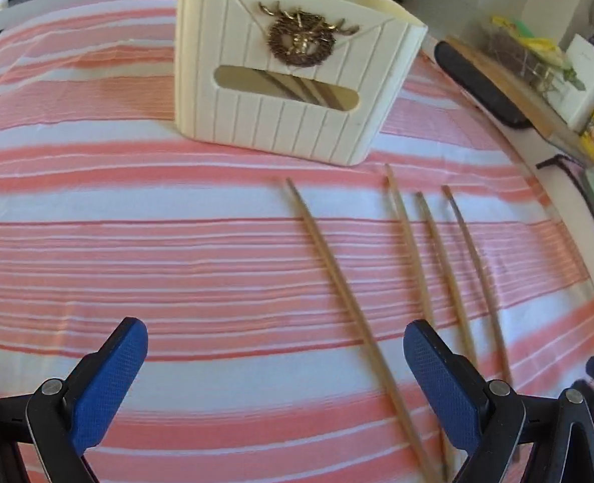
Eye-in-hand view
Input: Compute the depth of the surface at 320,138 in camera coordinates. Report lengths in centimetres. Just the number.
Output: 21.2
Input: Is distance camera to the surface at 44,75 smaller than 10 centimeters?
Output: Nope
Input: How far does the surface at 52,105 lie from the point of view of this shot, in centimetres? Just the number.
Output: 19.9
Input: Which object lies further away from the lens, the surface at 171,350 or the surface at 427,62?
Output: surface at 427,62
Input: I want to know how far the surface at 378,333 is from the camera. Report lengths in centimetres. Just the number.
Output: 16.3
